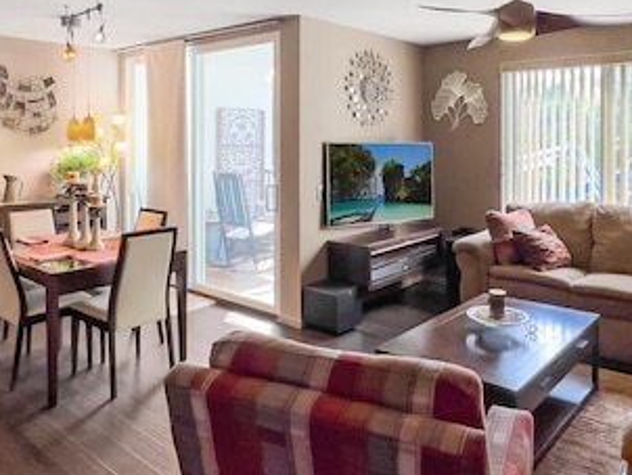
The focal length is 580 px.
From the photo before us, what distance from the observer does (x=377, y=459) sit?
116 cm

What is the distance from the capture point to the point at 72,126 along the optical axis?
4.54 metres

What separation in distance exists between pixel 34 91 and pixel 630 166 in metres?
5.31

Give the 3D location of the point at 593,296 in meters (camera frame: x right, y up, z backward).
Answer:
(1.85, -0.37, -3.96)

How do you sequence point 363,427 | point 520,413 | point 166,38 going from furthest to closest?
point 166,38
point 520,413
point 363,427

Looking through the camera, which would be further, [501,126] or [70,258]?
[501,126]

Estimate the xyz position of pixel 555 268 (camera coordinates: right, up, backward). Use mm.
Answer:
(1784, -207, -4388)

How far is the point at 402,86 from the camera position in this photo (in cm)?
566

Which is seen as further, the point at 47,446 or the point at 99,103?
the point at 99,103

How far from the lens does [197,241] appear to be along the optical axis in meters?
5.55

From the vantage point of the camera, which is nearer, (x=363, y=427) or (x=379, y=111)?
(x=363, y=427)

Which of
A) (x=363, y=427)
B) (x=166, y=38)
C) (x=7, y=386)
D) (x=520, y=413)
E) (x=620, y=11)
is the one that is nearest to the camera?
(x=363, y=427)

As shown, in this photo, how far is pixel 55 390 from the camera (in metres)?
3.28

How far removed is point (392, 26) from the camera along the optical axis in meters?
4.88

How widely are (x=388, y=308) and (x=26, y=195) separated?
349cm

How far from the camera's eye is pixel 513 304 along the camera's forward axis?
359cm

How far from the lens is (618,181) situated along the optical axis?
4.81m

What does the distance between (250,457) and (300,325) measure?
3387mm

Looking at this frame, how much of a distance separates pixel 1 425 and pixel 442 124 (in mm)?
4512

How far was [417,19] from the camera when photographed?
461cm

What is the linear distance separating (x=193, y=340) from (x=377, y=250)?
1.58m

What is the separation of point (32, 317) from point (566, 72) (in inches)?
179

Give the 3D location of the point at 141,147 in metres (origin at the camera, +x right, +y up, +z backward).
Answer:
(-1.81, 0.96, -6.01)
